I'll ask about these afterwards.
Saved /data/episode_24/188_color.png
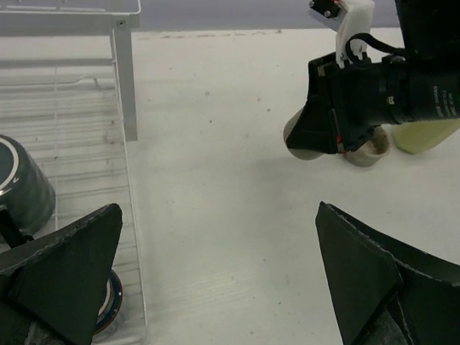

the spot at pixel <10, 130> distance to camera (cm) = 47
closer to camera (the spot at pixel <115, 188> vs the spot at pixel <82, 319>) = spot at pixel <82, 319>
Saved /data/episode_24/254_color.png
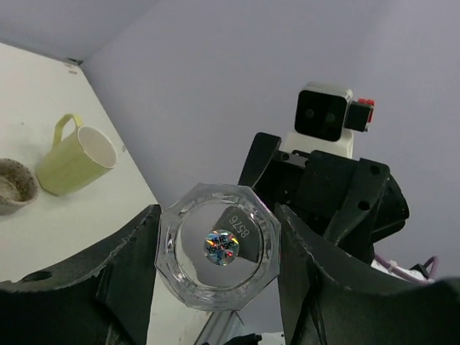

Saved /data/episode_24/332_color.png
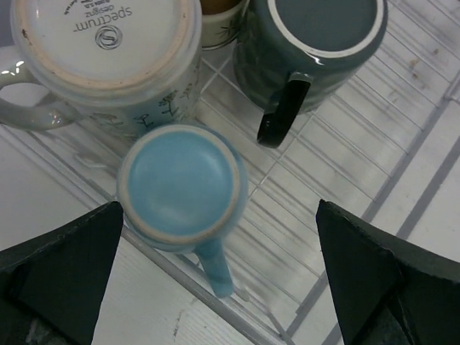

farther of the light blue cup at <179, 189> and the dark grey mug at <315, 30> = dark grey mug
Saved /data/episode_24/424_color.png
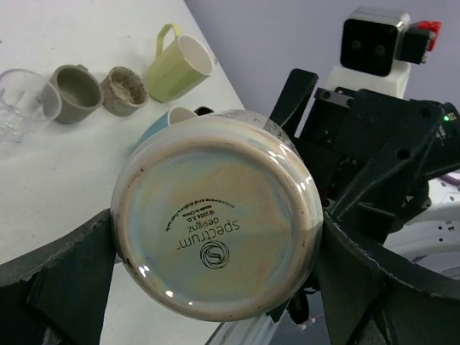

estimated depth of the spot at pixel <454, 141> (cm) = 28
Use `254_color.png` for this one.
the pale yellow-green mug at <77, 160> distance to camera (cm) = 51
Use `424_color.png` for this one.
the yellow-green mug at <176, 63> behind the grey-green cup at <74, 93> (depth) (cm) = 9
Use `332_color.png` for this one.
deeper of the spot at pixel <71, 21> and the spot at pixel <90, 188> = spot at pixel <90, 188>
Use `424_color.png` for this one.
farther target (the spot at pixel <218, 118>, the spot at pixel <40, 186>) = spot at pixel <40, 186>
